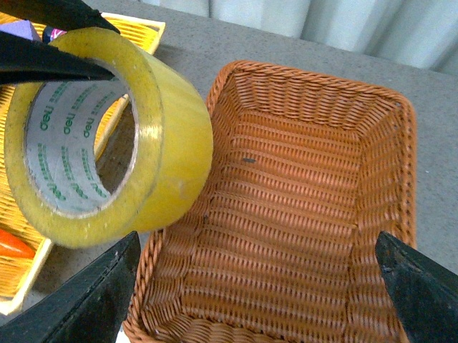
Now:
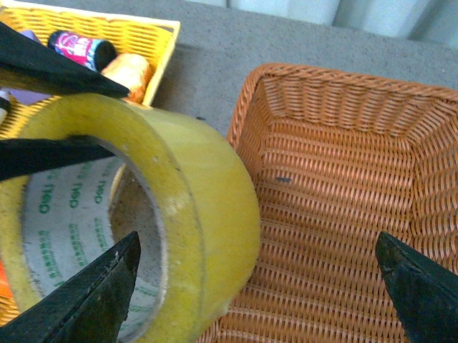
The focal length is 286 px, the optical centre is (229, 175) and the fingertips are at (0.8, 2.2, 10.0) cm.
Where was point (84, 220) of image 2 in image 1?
[74, 147]
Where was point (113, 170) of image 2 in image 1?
[101, 110]
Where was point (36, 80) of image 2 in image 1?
[55, 9]
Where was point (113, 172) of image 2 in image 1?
[101, 112]
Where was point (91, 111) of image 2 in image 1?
[91, 39]
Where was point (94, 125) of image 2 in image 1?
[93, 49]
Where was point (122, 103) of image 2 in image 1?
[115, 32]
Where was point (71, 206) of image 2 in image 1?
[64, 131]
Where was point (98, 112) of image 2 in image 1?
[96, 40]
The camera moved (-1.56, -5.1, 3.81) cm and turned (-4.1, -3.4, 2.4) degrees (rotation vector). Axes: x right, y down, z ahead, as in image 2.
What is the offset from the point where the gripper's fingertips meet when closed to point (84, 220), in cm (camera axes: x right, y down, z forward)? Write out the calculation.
Same point in image 1: (74, 147)
Lens distortion: small
Without the rotation = (74, 147) rotated by (4.1, 3.4, -2.4) degrees = (93, 133)
Parallax in y = 133 - 220 = -87 px
Pixels from centre = 133 - 175 = -42 px
Depth = (focal length * move down - pixels from centre * move ahead) / parallax = (286 * (-5.1) - (-42) * 3.81) / (-87) = (-1458.6 - (-160.02)) / (-87) = -1298.58 / (-87) = 14.9 cm
Right of the camera = (x - centre x) * depth / focal length = (84 - 229) * 14.9 / 286 = -7.6 cm
Down from the camera = (y - centre y) * depth / focal length = (220 - 175) * 14.9 / 286 = 2.3 cm
Offset = (right, down, depth) - fingertips = (-7.6, 2.3, 14.9) - (0.8, 2.2, 10.0) = (-8.4, 0.1, 4.9) cm
Between the fingers? no
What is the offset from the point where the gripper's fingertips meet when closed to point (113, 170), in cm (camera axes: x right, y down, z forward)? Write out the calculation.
Same point in image 1: (101, 110)
Lens distortion: small
Without the rotation = (101, 110) rotated by (4.1, 3.4, -2.4) degrees = (116, 95)
Parallax in y = 95 - 170 = -75 px
Pixels from centre = 95 - 175 = -80 px
Depth = (focal length * move down - pixels from centre * move ahead) / parallax = (286 * (-5.1) - (-80) * 3.81) / (-75) = (-1458.6 - (-304.8)) / (-75) = -1153.8 / (-75) = 15.4 cm
Right of the camera = (x - centre x) * depth / focal length = (113 - 229) * 15.4 / 286 = -6.2 cm
Down from the camera = (y - centre y) * depth / focal length = (170 - 175) * 15.4 / 286 = -0.3 cm
Offset = (right, down, depth) - fingertips = (-6.2, -0.3, 15.4) - (0.8, 2.2, 10.0) = (-7.0, -2.5, 5.4) cm
Between the fingers? no
